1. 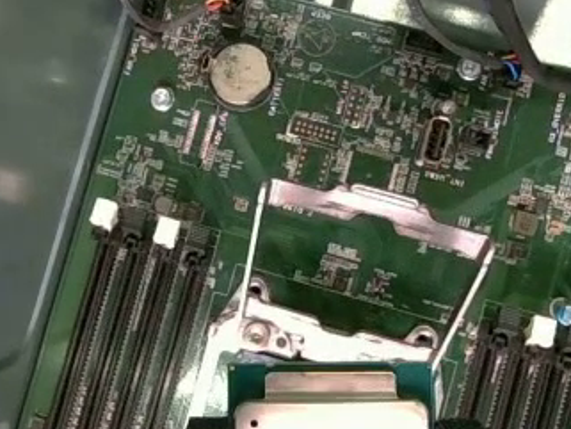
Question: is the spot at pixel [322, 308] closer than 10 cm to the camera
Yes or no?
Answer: no

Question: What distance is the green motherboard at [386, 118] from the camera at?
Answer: ~22.7 cm

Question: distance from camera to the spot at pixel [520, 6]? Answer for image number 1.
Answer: ~23.7 cm

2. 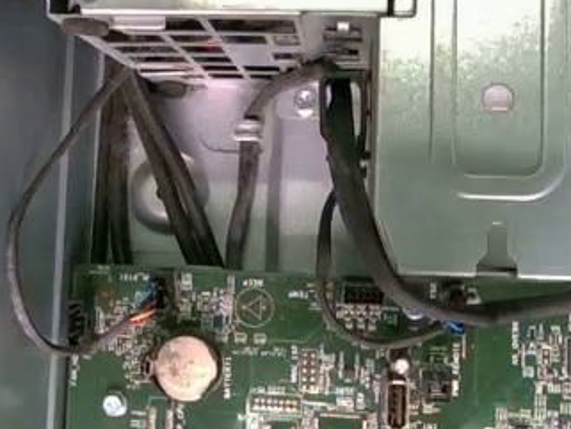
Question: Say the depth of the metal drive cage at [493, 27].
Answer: ~14.0 cm

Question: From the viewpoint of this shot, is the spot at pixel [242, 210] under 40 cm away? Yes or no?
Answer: yes

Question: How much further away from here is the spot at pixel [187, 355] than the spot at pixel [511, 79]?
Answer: ~8.4 cm

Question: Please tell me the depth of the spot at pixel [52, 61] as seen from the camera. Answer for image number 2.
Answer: ~21.2 cm

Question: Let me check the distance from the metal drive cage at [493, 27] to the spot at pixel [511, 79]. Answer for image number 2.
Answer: ~1.1 cm

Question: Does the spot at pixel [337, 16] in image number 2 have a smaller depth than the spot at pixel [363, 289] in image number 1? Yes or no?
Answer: yes

